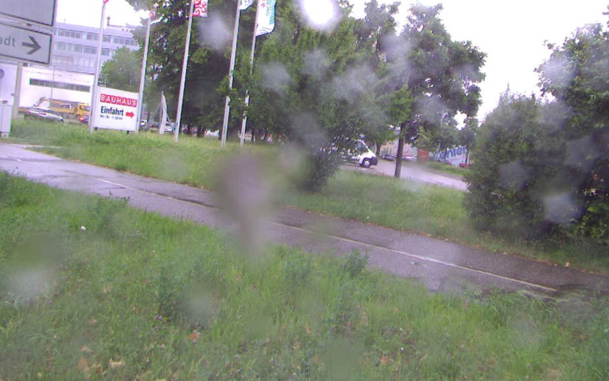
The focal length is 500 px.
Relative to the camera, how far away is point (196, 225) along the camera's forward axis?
736 cm

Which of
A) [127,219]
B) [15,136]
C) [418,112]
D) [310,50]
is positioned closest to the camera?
[127,219]

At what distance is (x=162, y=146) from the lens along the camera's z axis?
22335 mm

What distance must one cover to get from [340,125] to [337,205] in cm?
262

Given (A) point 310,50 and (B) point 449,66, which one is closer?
(A) point 310,50

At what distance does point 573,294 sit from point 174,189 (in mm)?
8814

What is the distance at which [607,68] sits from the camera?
8.03 metres

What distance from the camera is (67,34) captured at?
25.5 feet

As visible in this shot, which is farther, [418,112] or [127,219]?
[418,112]

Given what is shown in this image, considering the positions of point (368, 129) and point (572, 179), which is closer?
point (572, 179)

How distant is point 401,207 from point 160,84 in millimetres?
44921

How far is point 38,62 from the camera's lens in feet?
25.4

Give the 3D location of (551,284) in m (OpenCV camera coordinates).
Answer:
(3.40, 1.25, 6.71)

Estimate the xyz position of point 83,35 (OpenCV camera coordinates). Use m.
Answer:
(-3.35, -2.27, 7.87)

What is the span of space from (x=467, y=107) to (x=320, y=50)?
9638 millimetres

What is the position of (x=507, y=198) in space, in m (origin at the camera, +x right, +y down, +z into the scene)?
(3.93, 0.14, 9.44)

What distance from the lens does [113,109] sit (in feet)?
87.6

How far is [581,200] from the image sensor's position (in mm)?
9237

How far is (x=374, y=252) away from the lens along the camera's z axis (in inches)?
301

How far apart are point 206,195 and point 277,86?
2.95m

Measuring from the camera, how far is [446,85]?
17927 millimetres

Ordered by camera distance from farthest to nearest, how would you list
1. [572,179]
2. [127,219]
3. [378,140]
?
1. [378,140]
2. [572,179]
3. [127,219]

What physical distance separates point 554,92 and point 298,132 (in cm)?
592
